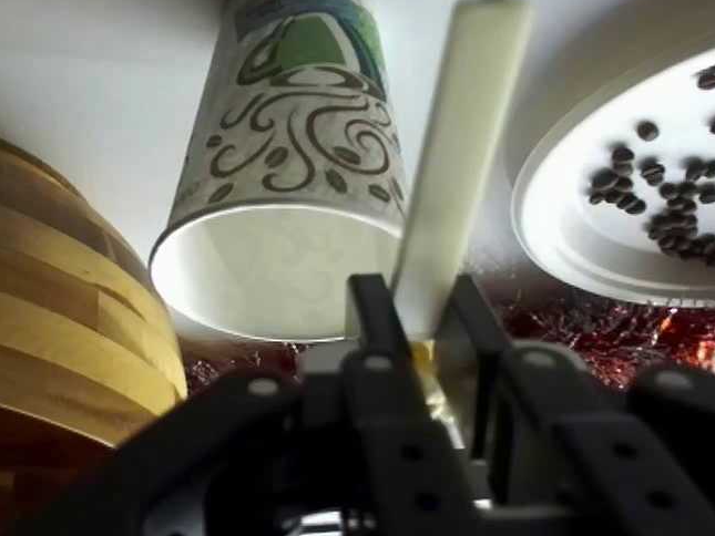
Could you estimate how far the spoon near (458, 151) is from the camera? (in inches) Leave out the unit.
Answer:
5.3
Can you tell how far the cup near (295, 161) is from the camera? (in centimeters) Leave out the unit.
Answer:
23.0
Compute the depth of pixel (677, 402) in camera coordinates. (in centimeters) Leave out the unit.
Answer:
12.1
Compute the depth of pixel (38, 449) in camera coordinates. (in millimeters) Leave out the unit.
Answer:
486
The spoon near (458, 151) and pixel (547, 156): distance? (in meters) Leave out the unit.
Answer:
0.229
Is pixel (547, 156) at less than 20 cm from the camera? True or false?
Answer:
false
